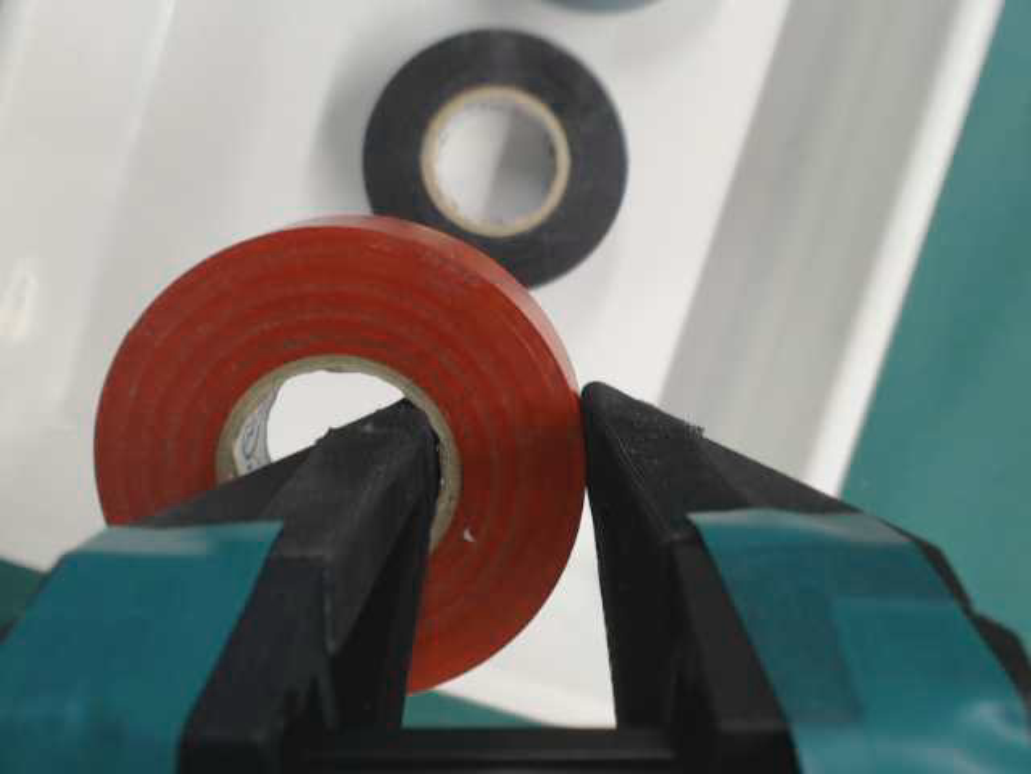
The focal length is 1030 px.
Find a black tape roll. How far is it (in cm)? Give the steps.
Pixel: (517, 65)
Opposite edges: (385, 90), (619, 202)
Size in the image = √((619 − 385)² + (202 − 90)²) = 259 px
Physical size ≈ 6.5 cm
Distance = focal length × physical size / size in the image = 1030 × 6.5 / 259 = 25.8 cm
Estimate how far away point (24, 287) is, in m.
0.265
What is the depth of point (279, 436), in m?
0.286
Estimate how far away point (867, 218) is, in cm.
24.7
